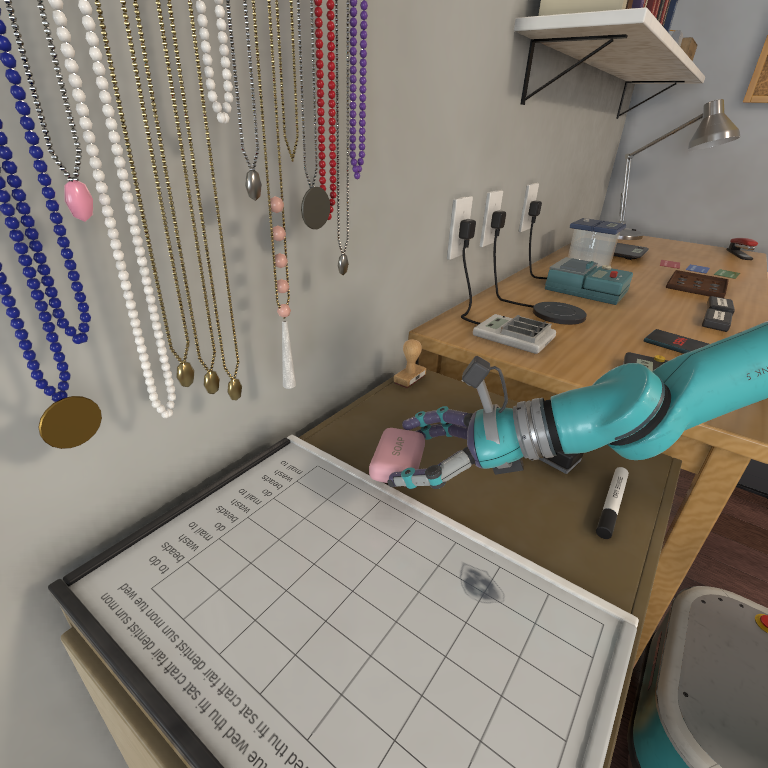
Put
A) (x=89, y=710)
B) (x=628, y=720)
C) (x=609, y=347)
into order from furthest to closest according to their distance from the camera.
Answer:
(x=628, y=720) > (x=609, y=347) > (x=89, y=710)

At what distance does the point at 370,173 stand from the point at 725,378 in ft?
1.630

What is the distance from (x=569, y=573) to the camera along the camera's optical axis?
464mm

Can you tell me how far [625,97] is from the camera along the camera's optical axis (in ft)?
5.275

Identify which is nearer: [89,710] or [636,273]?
[89,710]

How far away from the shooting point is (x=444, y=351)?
845 millimetres

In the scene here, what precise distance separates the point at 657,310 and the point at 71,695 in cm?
122.3

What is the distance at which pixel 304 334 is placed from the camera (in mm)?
640

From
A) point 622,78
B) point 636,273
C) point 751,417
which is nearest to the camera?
point 751,417

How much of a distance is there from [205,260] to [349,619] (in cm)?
37.9

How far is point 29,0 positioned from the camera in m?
0.307

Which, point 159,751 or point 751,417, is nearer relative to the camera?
point 159,751

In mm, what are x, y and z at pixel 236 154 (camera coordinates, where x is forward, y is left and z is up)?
(467, 151, 235)

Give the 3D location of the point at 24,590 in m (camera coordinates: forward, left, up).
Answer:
(0.434, 0.343, -0.197)

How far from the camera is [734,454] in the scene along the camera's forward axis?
0.641 meters

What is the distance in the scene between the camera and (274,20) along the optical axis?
0.454m

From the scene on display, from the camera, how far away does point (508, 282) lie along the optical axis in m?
1.178

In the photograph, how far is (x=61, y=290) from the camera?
37.8 centimetres

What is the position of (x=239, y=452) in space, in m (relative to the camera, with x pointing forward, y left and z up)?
(0.610, 0.194, -0.092)

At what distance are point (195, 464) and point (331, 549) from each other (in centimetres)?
21.0

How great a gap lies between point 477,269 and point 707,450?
23.04 inches

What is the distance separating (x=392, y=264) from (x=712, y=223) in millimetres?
1555
